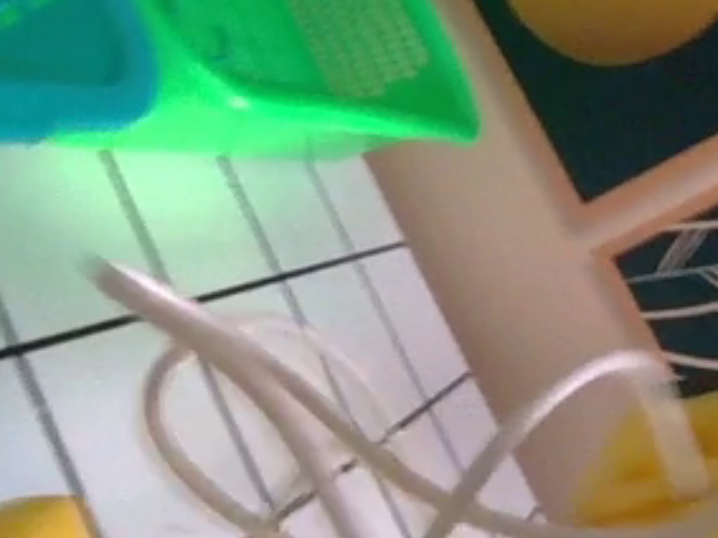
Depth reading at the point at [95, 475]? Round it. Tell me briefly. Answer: The range from the camera to the point at [95, 475] is 0.35 m.
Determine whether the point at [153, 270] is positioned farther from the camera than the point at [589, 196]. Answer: no
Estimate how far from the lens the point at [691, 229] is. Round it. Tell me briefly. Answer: The point at [691, 229] appears at a camera distance of 0.71 m.
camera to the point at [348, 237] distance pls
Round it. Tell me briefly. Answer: From where the picture was taken, the point at [348, 237] is about 0.63 m away.
